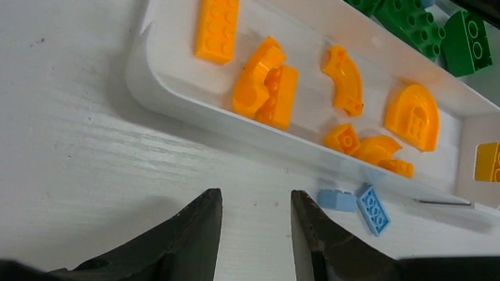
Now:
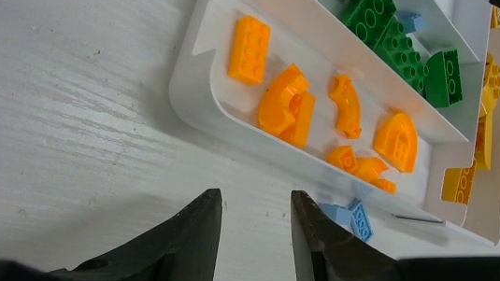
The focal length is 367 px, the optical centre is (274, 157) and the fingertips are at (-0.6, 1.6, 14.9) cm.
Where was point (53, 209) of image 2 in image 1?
[4, 206]
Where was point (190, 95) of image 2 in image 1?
[142, 79]
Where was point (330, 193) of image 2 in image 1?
[332, 178]
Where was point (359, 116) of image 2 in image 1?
[360, 90]
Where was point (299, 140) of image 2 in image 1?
[281, 119]
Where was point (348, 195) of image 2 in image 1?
[355, 180]
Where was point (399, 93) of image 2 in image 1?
[411, 63]
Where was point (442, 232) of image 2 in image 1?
[481, 217]
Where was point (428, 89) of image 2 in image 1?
[448, 54]
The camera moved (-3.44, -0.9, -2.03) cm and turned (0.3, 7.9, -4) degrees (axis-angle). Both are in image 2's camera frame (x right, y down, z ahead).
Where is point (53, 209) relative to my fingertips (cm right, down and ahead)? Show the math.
Same point in image 1: (4, 206)
Lens distortion: small
Without the rotation = (4, 206) rotated by (-0.3, -7.9, 4) degrees = (-87, 191)
Parallax in x = -87 − 53 = -140 px
Pixels from centre = -87 − 274 = -361 px
Depth = (focal length × move right − pixels from centre × move ahead) ÷ parallax = (367 × (-3.44) − (-361) × (-2.03)) ÷ (-140) = (-1262.48 − 732.83) ÷ (-140) = -1995.31 ÷ (-140) = 14.3 cm
Right of the camera ≈ -8.8 cm
Down from the camera ≈ 2.0 cm
Offset = (right, down, depth) − fingertips = (-8.8, 2.0, 14.3) − (-0.6, 1.6, 14.9) = (-8.2, 0.4, -0.6) cm
Between the fingers? no
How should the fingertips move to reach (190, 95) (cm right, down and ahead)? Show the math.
Same point in image 1: (142, 79)
Lens distortion: small
Without the rotation = (142, 79) rotated by (-0.3, -7.9, 4) degrees = (88, 65)
Parallax in x = 88 − 190 = -102 px
Pixels from centre = 88 − 274 = -186 px
Depth = (focal length × move right − pixels from centre × move ahead) ÷ parallax = (367 × (-3.44) − (-186) × (-2.03)) ÷ (-102) = (-1262.48 − 377.58) ÷ (-102) = -1640.06 ÷ (-102) = 16.1 cm
Right of the camera = (x − centre x) × depth ÷ focal length = (190 − 274) × 16.1 ÷ 367 = -3.7 cm
Down from the camera = (y − centre y) × depth ÷ focal length = (95 − 157) × 16.1 ÷ 367 = -2.7 cm
Offset = (right, down, depth) − fingertips = (-3.7, -2.7, 16.1) − (-0.6, 1.6, 14.9) = (-3.1, -4.3, 1.2) cm
Between the fingers? no
